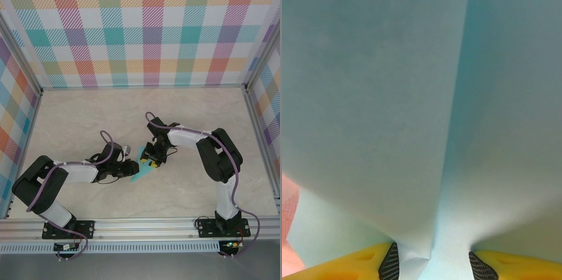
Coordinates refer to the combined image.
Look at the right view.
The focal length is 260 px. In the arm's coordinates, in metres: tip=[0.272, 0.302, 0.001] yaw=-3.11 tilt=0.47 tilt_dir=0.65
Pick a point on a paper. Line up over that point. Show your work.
Paper: pixel (426, 98)
Going straight down, the gripper lands at: (440, 251)
Error right in the picture ~ -0.007 m
Error up in the picture ~ 0.056 m
Picture right, in the arm's axes = (cos(yaw), sin(yaw)) = (cos(-3.11), sin(-3.11)) = (-1.000, -0.032)
Picture up, in the arm's axes = (-sin(yaw), cos(yaw)) = (0.032, -1.000)
Move = error right * picture right + error up * picture up = -0.007 * (-1.000, -0.032) + 0.056 * (0.032, -1.000) = (0.009, -0.056) m
New position = tip + move = (0.272, 0.302) + (0.009, -0.056) = (0.281, 0.246) m
Length of the move = sqrt(0.009**2 + (-0.056)**2) = 0.057 m
Lined up to begin with (within 0.02 m)? 0.057 >= 0.02, so no
